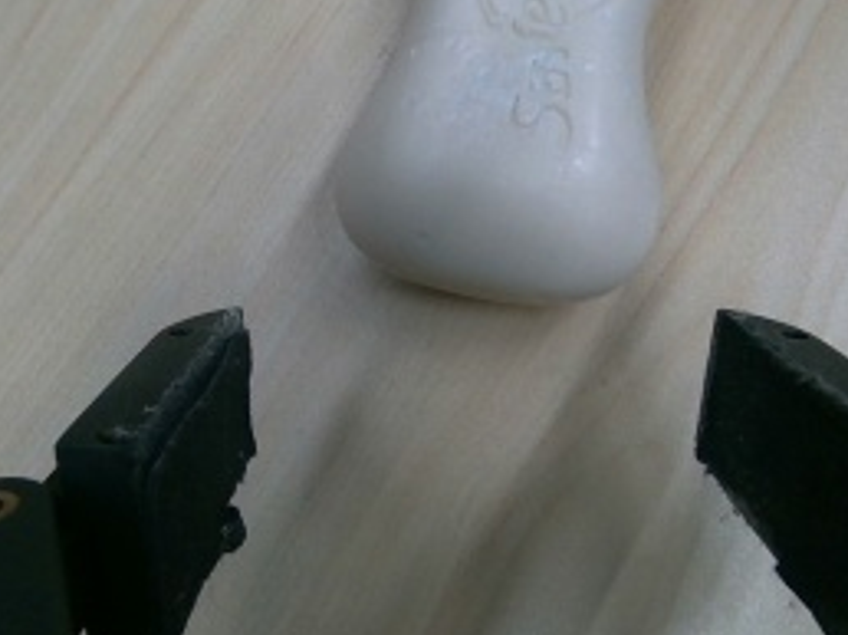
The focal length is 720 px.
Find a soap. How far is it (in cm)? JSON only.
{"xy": [507, 129], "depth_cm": 10.3}
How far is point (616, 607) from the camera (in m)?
0.120
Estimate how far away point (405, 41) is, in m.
0.112
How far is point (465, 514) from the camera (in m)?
0.125
